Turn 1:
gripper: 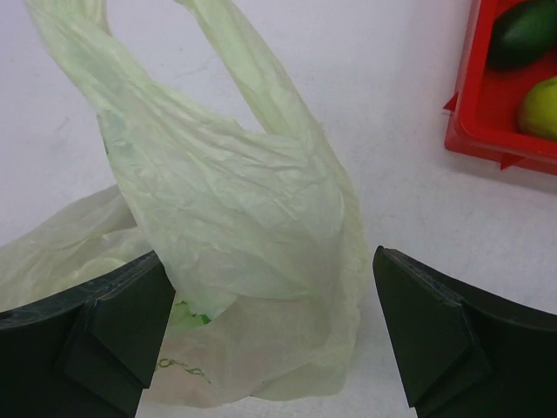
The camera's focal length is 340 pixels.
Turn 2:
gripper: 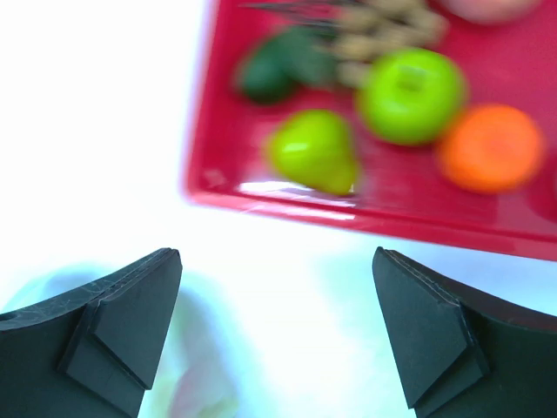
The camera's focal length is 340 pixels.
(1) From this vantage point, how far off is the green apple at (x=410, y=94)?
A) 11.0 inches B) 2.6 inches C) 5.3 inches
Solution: A)
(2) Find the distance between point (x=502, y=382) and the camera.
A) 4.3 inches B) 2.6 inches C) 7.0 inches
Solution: B)
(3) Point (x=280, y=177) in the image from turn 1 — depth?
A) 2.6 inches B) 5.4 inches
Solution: B)
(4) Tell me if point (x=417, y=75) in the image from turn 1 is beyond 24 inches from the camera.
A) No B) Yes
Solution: A)
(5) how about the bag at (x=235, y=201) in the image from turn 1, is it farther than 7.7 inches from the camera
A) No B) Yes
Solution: A)
